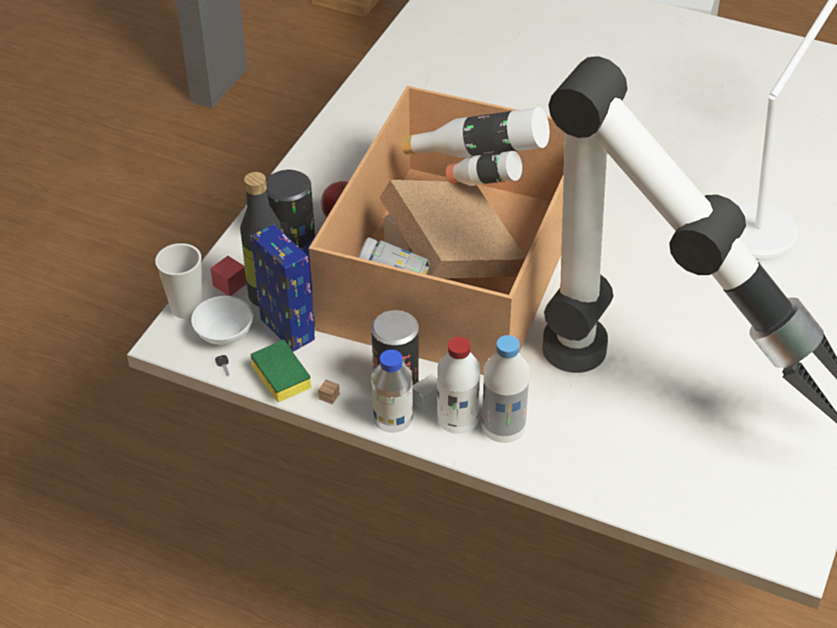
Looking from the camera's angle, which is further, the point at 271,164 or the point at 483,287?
the point at 271,164

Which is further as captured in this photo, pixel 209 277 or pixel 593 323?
pixel 209 277

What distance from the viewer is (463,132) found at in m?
2.236

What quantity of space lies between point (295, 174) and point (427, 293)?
356 millimetres

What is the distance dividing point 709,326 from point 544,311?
28.2 cm

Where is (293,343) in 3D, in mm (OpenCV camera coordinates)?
(-184, 43, 2181)

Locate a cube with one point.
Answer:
[328,392]

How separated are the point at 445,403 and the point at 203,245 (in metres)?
1.319

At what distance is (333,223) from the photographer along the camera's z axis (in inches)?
85.14

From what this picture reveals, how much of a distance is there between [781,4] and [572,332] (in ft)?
6.782

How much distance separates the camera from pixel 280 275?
209.7 cm

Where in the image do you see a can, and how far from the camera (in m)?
(293,204), 2.278 m

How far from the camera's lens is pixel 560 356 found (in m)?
2.144

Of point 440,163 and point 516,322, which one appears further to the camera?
point 440,163

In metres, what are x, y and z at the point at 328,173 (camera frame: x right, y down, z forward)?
(-0.150, -0.233, 2.477)

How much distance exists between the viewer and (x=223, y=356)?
86.05 inches

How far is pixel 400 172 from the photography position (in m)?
2.434

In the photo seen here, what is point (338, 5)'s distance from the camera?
383.4 centimetres

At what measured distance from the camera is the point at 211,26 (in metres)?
3.440
